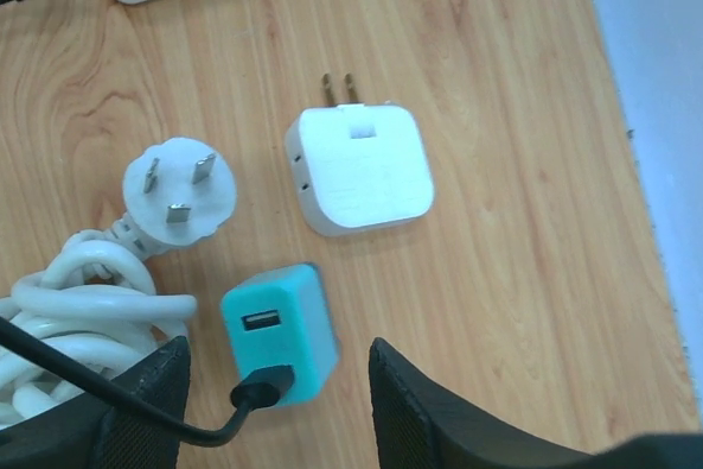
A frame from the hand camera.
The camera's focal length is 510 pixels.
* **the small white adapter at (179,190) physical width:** 0.04 m.
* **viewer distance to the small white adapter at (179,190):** 0.16 m.
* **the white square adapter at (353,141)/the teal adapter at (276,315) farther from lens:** The white square adapter.
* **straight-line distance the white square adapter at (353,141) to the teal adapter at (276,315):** 0.11 m.
